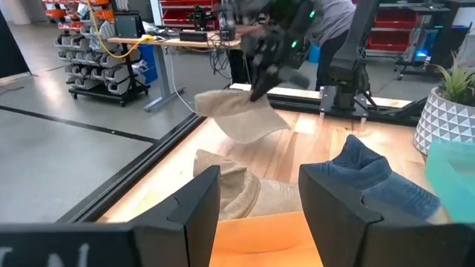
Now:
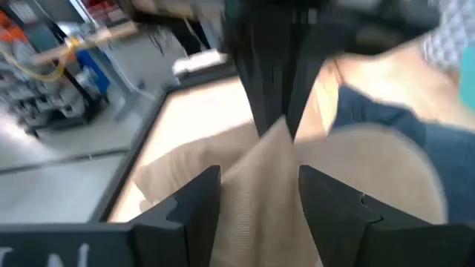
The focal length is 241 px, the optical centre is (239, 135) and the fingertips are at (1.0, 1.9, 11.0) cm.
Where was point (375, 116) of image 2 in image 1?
[364, 156]
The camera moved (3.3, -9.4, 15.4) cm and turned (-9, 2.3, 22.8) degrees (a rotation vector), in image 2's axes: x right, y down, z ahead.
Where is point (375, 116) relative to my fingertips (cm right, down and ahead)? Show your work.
Same point in image 1: (364, 156)
Lens distortion: small
With the camera's turn undone = (364, 156) rotated by (9, -2.3, -22.8) degrees = (345, 71)
Parallax in y = 71 - 116 = -45 px
Pixels from centre = 71 - 135 = -64 px
Depth = (focal length * move down - pixels from centre * move ahead) / parallax = (241 * (-9.4) - (-64) * 15.4) / (-45) = (-2265.4 - (-985.6)) / (-45) = -1279.8 / (-45) = 28.4 cm
Right of the camera = (x - centre x) * depth / focal length = (375 - 239) * 28.4 / 241 = 16.0 cm
Down from the camera = (y - centre y) * depth / focal length = (116 - 135) * 28.4 / 241 = -2.2 cm
From the fingertips = (right, down, depth) - fingertips = (16.0, -2.2, 28.4) - (1.0, 1.9, 11.0) = (15.0, -4.1, 17.4) cm
Between the fingers? no
